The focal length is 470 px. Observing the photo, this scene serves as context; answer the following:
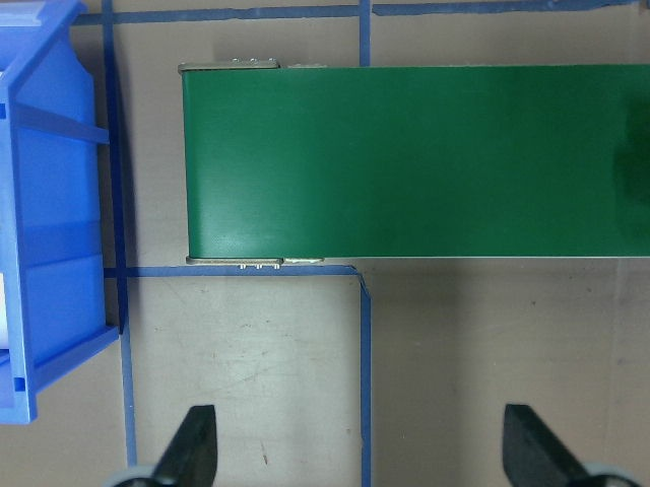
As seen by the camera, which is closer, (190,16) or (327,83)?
(327,83)

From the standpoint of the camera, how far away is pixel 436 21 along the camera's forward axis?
1.404ft

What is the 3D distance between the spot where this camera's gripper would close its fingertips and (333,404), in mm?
326

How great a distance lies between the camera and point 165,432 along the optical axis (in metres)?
0.479

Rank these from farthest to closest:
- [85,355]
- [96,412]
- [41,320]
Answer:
1. [96,412]
2. [85,355]
3. [41,320]

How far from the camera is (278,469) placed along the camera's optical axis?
1.571 ft

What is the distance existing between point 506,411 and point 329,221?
0.827ft

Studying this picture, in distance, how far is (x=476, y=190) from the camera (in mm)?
374

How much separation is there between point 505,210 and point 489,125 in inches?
2.69

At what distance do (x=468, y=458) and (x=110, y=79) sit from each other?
507 mm

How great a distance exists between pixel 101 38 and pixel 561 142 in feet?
1.370

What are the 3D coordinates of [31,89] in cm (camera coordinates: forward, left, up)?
(34.3, 21.6, 11.4)

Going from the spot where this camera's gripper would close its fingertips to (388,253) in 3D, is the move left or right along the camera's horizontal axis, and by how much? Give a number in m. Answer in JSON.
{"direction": "right", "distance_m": 0.037}

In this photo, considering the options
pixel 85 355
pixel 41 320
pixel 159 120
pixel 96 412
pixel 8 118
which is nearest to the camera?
pixel 8 118

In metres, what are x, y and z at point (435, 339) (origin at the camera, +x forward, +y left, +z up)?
(0.459, -0.105, -0.092)

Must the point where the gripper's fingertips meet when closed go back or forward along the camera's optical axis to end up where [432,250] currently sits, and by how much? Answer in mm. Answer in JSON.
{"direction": "forward", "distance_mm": 218}

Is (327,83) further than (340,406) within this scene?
No

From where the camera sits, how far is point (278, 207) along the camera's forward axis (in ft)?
1.250

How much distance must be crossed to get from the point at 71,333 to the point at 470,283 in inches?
14.28

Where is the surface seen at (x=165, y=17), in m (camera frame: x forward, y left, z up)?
(0.436, 0.151, 0.212)

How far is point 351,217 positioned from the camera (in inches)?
14.95

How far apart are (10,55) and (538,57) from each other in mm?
467

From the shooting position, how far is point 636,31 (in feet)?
1.386

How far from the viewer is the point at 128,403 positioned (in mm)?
478

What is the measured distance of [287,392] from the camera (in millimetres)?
470

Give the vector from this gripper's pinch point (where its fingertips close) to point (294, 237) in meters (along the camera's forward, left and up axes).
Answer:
(0.223, 0.040, 0.064)

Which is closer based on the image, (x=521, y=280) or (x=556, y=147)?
(x=556, y=147)
